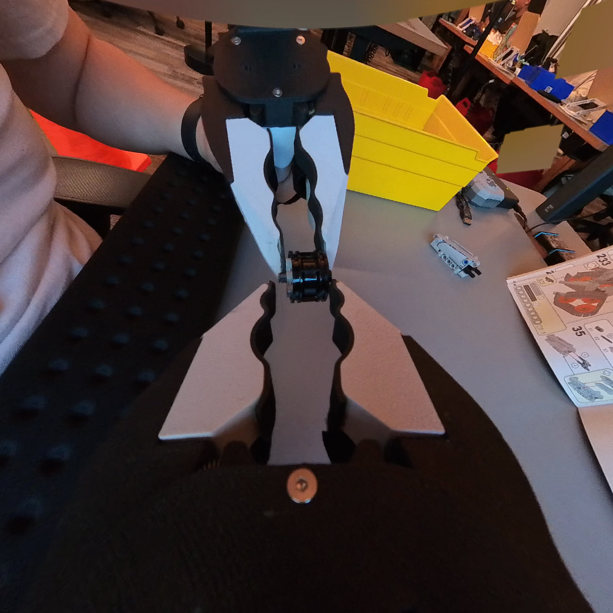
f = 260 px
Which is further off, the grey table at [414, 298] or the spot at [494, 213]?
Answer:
The spot at [494, 213]
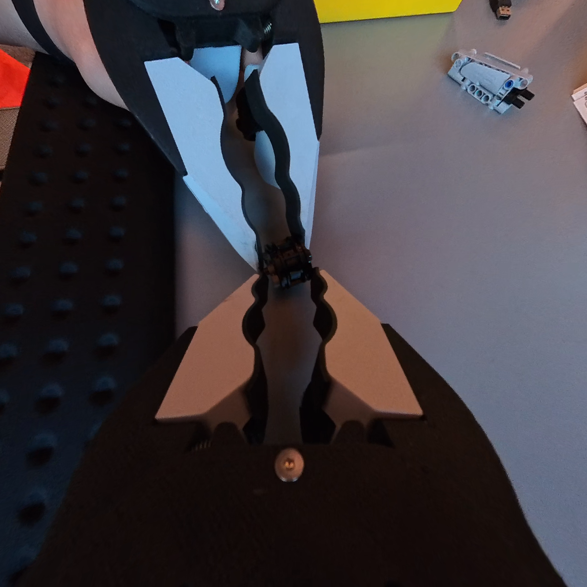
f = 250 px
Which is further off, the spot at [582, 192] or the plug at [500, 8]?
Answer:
The plug at [500, 8]
